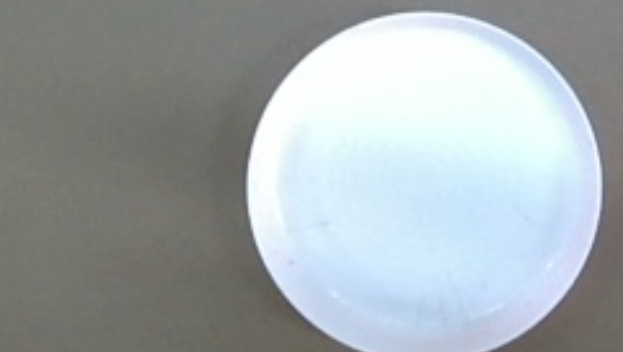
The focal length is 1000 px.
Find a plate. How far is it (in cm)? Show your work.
Position in the image: (425, 164)
Opposite edges: (246, 187), (601, 187)
Size in pixels = 601 - 246 = 355 px
True size ≈ 18.6 cm
Depth = focal length · true size / size in pixels = 1000 · 18.6 / 355 = 52.4 cm
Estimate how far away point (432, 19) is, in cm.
51.8
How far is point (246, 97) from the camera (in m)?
0.539
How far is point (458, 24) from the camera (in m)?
0.519
